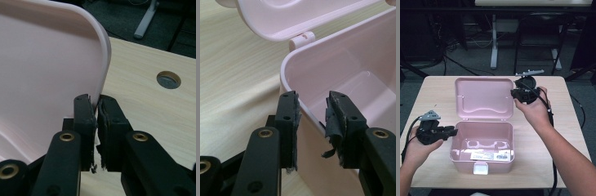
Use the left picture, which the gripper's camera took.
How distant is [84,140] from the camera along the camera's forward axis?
7.9 centimetres

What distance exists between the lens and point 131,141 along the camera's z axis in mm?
71

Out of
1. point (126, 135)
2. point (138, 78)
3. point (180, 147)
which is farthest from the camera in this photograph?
point (138, 78)

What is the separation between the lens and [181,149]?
1.039 ft

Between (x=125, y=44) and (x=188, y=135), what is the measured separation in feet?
0.83

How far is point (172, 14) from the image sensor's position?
1.57 metres

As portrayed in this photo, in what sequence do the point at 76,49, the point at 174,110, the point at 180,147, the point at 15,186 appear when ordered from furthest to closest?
1. the point at 174,110
2. the point at 180,147
3. the point at 76,49
4. the point at 15,186

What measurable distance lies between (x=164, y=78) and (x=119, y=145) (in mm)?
360

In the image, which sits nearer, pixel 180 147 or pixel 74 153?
pixel 74 153

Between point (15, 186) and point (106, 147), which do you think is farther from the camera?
point (106, 147)

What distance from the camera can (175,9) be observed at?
5.289 ft

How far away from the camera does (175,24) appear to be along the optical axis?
149.9cm

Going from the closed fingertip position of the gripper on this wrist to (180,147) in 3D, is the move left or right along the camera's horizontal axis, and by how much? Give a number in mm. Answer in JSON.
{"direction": "right", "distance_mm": 142}

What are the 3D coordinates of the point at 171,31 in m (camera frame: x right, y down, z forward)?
(0.572, -0.521, 1.454)

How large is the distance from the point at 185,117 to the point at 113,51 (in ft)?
0.71

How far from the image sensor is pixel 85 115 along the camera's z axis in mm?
84

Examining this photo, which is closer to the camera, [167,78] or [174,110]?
[174,110]

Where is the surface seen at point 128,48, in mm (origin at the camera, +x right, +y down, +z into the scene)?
(74, -122, 449)

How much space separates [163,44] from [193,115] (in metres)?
1.15

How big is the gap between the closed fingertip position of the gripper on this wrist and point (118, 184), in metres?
0.21

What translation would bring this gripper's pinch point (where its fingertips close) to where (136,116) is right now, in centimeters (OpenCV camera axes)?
(7.6, 2.8, 23.4)

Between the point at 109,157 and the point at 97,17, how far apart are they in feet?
5.39

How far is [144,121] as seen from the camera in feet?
1.12

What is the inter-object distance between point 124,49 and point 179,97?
0.17 m

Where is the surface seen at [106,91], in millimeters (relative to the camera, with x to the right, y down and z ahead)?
(17, -13, 375)

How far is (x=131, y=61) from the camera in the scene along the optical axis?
1.394ft

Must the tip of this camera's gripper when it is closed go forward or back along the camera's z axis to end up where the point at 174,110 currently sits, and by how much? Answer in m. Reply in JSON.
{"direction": "forward", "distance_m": 0.245}
